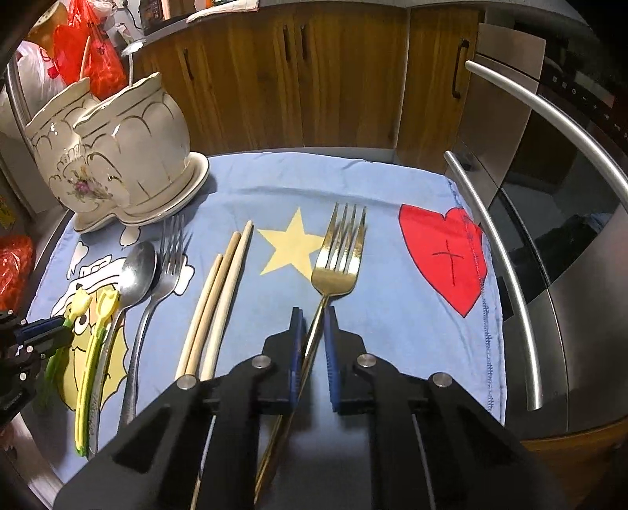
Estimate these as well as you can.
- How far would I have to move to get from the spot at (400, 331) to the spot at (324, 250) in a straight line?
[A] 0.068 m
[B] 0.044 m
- [A]
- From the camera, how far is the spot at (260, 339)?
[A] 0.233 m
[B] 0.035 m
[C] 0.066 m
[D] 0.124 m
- [D]
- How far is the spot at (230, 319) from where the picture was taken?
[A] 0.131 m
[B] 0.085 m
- [A]
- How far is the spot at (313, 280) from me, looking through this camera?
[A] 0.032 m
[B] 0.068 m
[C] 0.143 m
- [C]
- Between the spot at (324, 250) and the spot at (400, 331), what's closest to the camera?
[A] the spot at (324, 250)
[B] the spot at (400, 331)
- [B]
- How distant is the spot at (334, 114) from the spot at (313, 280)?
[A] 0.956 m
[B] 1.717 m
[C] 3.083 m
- [A]
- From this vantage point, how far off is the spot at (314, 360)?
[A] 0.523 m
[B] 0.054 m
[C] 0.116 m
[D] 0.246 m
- [C]
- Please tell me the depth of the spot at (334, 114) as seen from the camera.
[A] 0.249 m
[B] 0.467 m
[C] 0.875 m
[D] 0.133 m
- [C]
